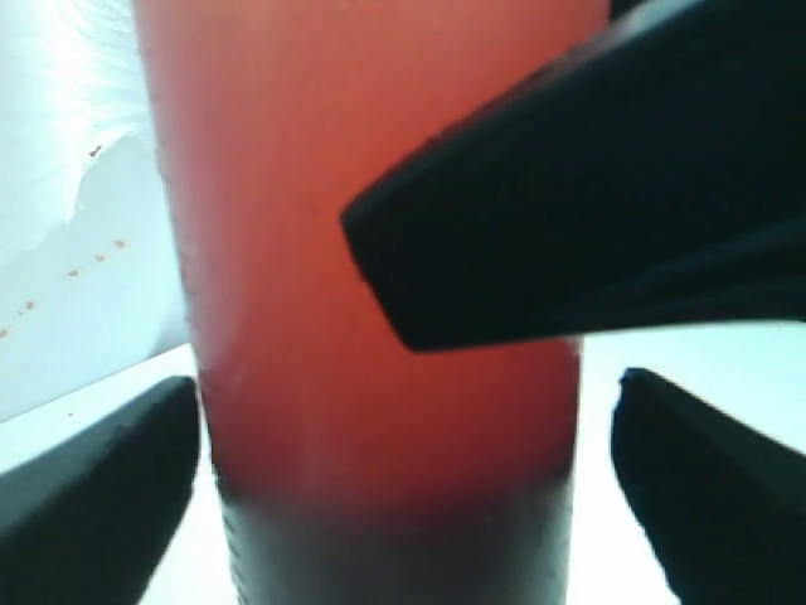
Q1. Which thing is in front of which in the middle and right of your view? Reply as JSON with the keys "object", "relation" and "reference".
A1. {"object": "black shape", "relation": "in front of", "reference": "red object"}

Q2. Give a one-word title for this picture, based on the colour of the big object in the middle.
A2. Red

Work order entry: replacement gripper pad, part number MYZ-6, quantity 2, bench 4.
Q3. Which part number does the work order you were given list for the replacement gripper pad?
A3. MYZ-6

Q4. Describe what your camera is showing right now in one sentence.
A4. A blurry red object with a dark lower end fills the middle of the view, with a large black shape in front of it at the right, dark gripper-like fingers at the lower edges, and a pale background with small reddish spots at the left.

Q5. What's the straight-line gap from fingertip to the point @ [377, 316]? Measure in centimetres.
A5. roughly 4.6 cm

